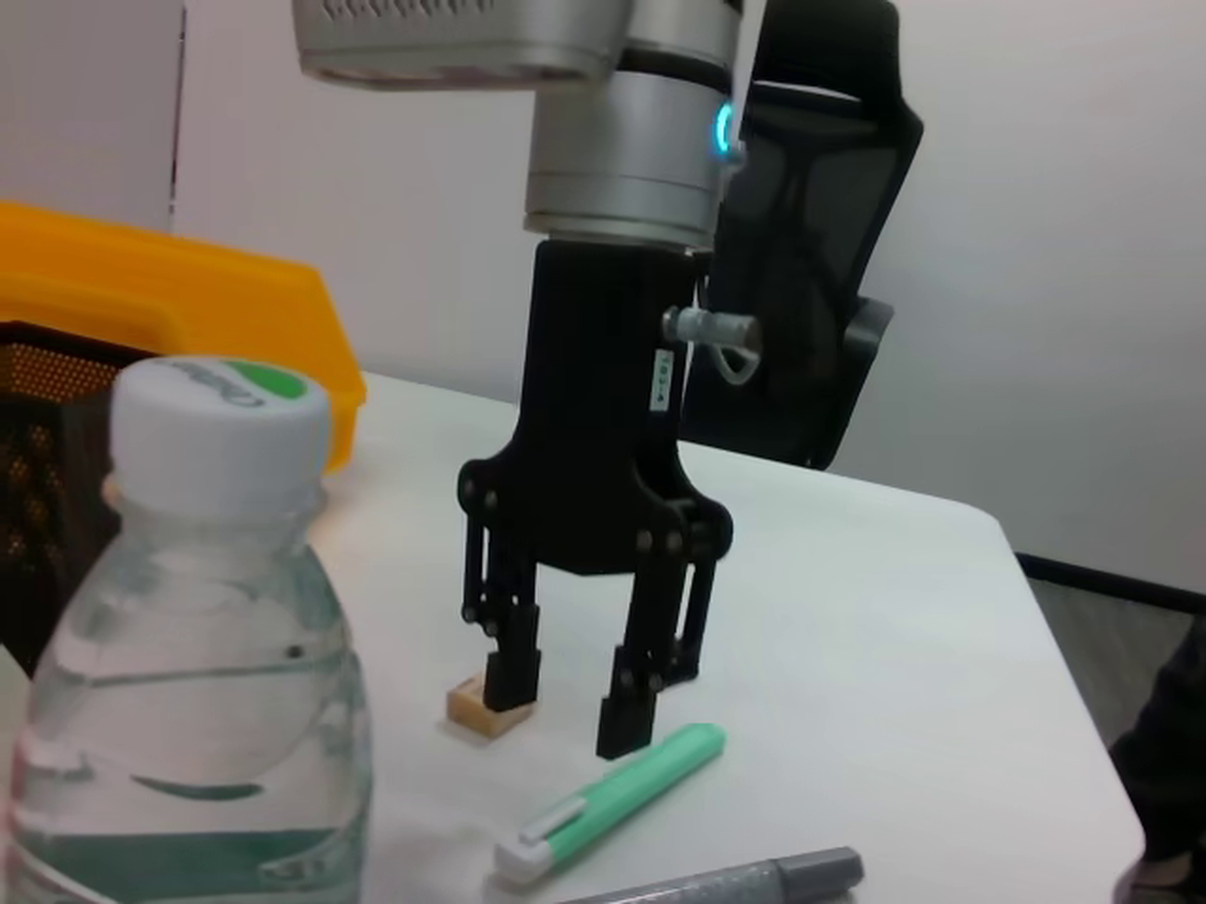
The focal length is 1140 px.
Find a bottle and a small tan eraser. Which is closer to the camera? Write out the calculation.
Bottle: at (191, 761), depth: about 17.5 cm
Small tan eraser: at (466, 707), depth: about 42.2 cm
Depths: 17.5 < 42.2
Closer to the camera: bottle
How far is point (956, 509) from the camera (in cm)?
78.6
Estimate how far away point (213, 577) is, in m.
0.18
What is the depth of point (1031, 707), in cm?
52.6
